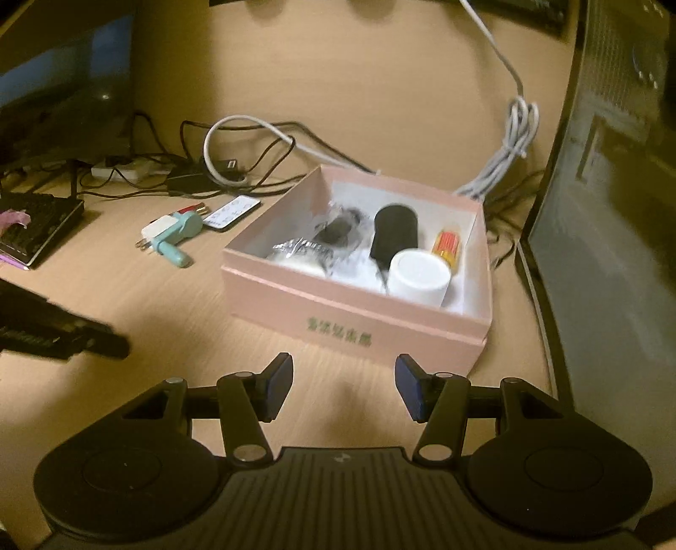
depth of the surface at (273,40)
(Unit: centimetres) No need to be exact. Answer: It's 33 cm away.
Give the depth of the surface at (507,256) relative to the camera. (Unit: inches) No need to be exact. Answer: Close to 14 in.
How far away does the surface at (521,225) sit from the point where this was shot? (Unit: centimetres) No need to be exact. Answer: It's roughly 39 cm from the lens.
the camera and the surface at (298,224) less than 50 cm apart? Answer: Yes.
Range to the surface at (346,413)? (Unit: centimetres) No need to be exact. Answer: Somewhere near 21 cm.
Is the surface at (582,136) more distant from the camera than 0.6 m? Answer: No.
